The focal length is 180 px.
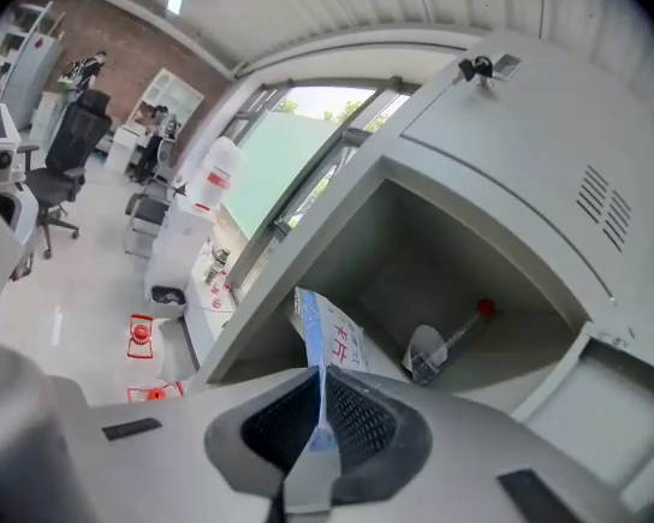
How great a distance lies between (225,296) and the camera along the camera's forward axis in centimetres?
117.6

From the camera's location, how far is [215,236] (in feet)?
5.829

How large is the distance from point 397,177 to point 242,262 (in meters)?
1.407

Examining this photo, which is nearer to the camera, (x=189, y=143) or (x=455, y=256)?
(x=455, y=256)

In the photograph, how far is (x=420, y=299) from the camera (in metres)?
0.436

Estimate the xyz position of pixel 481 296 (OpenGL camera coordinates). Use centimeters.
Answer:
(33.9, -7.1, -32.1)

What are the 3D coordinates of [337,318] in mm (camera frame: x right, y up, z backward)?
(8, -45, -138)

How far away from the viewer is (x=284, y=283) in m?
0.209

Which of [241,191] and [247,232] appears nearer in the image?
[247,232]

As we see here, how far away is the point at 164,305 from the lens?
0.995 m

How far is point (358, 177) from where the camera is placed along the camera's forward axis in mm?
179

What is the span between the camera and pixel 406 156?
6.22 inches

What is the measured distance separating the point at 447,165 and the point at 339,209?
0.113 m

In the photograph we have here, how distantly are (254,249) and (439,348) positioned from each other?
1.335 meters

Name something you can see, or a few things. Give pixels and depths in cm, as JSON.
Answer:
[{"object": "red-tipped handle", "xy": [441, 343], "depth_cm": 34.7}]

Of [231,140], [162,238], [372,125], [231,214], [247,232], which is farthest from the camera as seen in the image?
[231,140]

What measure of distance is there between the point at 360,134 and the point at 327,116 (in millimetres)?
559

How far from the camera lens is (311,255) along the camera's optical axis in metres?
0.207
